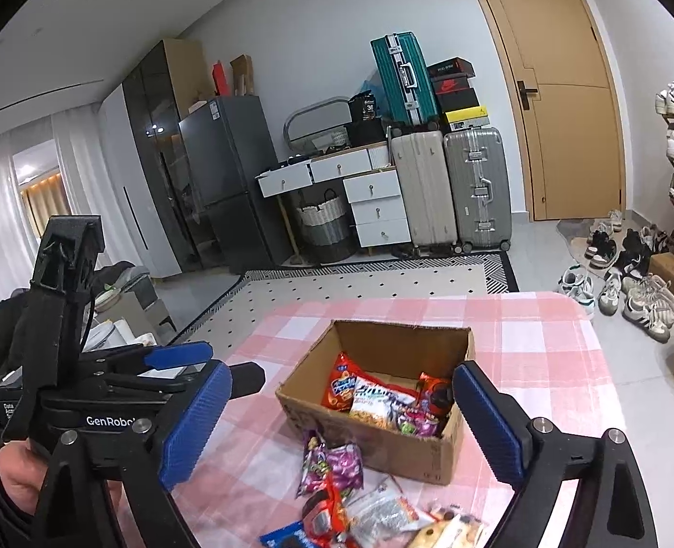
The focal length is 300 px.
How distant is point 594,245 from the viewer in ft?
4.811

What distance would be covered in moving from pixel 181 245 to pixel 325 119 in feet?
8.354

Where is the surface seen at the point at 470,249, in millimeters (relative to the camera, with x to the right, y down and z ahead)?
(1020, -192, 2105)

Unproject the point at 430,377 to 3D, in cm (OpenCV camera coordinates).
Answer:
(14.3, 15.7, 41.6)

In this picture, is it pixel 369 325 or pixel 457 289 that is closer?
pixel 369 325

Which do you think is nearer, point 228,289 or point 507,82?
point 507,82

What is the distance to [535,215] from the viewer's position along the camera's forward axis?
231.7cm

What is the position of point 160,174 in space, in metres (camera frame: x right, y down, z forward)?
(-2.370, -1.355, 3.305)

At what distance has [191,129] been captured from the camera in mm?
2644

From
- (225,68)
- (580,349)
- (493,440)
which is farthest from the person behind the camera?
(225,68)

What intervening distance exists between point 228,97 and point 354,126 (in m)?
1.352

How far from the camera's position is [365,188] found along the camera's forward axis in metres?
2.290

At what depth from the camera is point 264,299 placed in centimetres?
238.4

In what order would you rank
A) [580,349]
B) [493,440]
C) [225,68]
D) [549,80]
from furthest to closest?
[225,68] → [549,80] → [580,349] → [493,440]

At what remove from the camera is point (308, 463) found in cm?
32.8

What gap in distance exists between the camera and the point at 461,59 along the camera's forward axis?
1.707 meters

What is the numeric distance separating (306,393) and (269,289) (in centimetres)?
219.1

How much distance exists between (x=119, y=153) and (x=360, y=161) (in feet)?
11.803

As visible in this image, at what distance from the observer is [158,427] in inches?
2.77

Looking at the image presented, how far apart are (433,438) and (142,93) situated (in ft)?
15.115

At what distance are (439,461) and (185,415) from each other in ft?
0.935

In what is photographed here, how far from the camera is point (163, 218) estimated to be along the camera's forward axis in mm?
3591

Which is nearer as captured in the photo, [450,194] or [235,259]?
[450,194]
